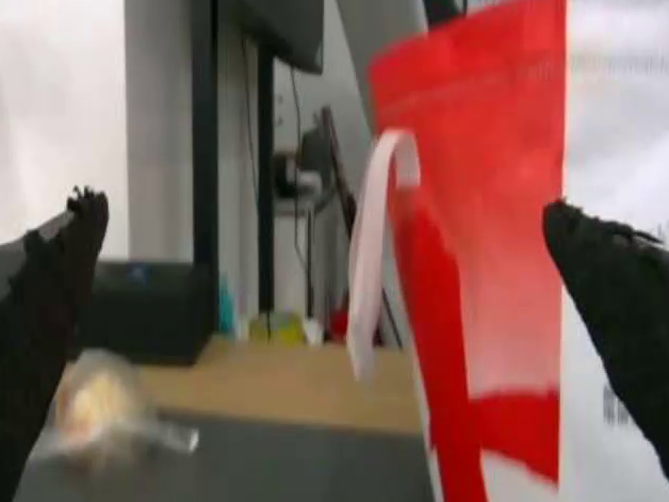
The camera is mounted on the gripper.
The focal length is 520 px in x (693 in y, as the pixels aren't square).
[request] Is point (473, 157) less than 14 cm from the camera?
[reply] no
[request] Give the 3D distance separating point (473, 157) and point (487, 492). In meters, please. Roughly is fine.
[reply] 0.12 m
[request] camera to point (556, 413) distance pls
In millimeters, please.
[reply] 235 mm
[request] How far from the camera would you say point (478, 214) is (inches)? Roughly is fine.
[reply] 10 in
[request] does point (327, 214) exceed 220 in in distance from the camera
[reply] no
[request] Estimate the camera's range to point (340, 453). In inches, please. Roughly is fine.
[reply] 22 in
